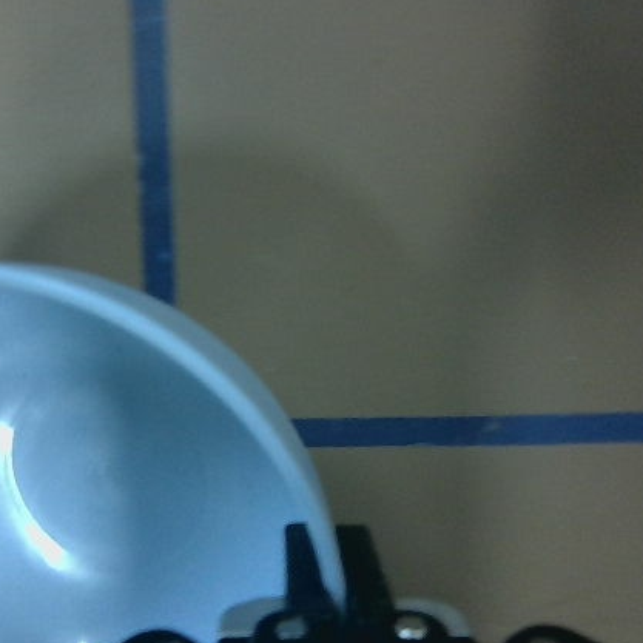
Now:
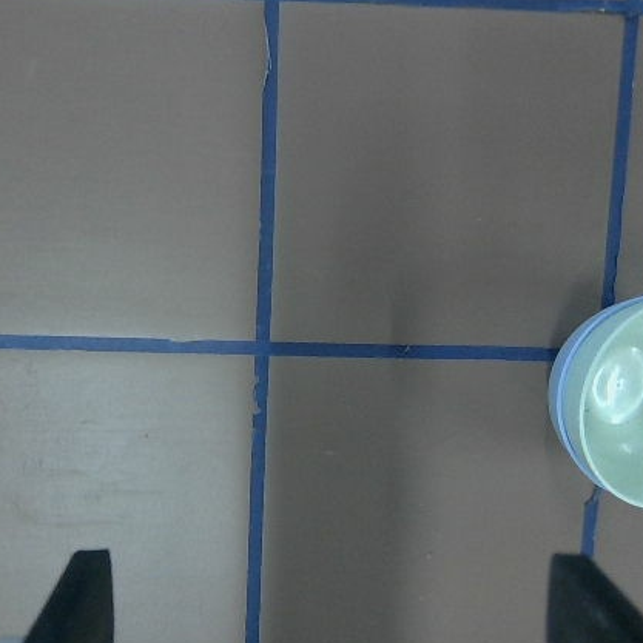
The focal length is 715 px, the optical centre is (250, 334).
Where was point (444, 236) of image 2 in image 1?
[586, 158]
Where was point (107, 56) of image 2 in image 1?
out of view
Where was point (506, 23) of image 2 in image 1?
out of view
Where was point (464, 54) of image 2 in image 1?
out of view
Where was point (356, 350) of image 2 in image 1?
[374, 429]
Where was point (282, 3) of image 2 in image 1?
out of view
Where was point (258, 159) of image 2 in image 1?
out of view
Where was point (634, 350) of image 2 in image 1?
out of view
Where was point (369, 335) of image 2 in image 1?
[401, 396]
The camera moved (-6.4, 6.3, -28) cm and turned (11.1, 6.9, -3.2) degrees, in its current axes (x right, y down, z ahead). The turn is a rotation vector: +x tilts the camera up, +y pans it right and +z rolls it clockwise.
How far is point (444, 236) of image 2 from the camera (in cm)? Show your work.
Same point in image 1: (586, 158)
Lens distortion: small
Corrected for the turn = (586, 158) rotated by (-11.1, -6.9, 3.2) degrees = (484, 320)
Shift in y = 320 - 236 = 84 px
Pixels from centre = 320 - 334 = -14 px
Depth = (focal length · move down - pixels from centre · move ahead) / shift = (715 · 6.3 - (-14) · (-28)) / 84 = (4504.5 - 392) / 84 = 4112.5 / 84 = 49.0 cm
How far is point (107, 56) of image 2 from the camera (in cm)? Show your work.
Same point in image 1: out of view, so can't triangulate
Depth by eye ≈ 47.2 cm
